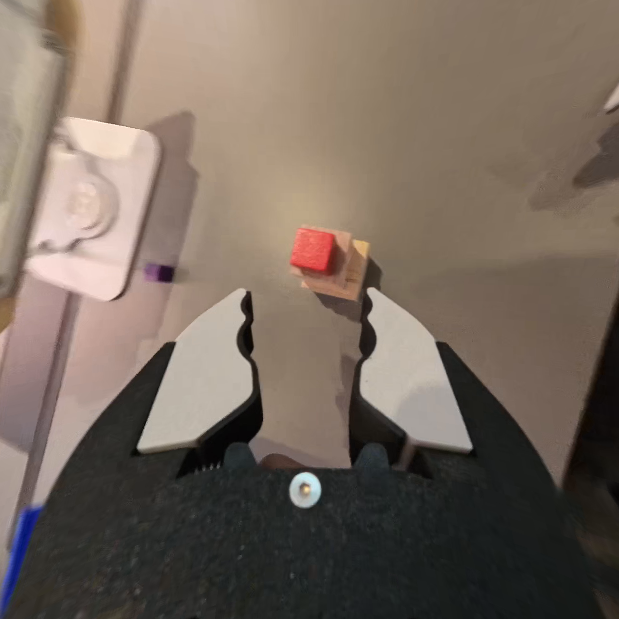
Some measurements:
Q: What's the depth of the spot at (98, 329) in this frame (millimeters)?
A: ~349 millimeters
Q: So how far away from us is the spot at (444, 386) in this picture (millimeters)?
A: ~74 millimeters
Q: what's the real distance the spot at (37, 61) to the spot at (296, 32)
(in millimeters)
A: ~246 millimeters
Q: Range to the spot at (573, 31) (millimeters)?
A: ~235 millimeters
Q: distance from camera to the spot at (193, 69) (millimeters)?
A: ~319 millimeters
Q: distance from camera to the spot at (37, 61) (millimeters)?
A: ~193 millimeters
